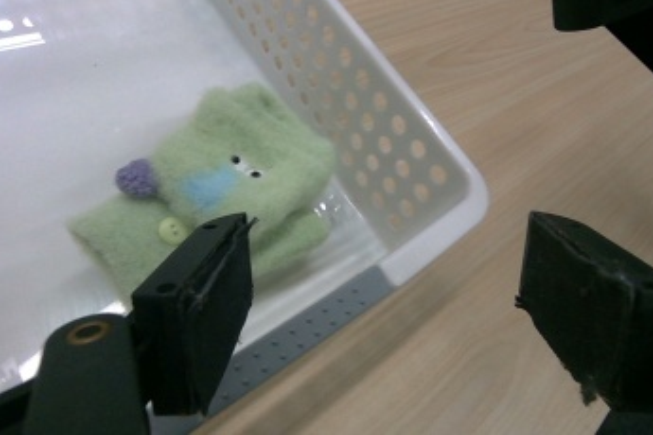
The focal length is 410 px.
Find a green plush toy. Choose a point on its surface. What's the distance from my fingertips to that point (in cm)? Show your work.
Where the fingertips would meet: pixel (390, 235), depth ≈ 11.4 cm
Green plush toy: pixel (245, 161), depth ≈ 19.2 cm
Forward = object depth - fingertip depth = 19.2 - 11.4 = 7.8 cm
Right of the fingertips ≈ -6.1 cm
Down from the fingertips ≈ -2.9 cm
Total distance = √(forward² + right² + down²) = √(7.8² + (-6.1)² + (-2.9)²) = 10.3 cm
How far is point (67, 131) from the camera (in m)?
0.21
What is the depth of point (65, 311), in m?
0.17
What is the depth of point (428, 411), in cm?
20.4
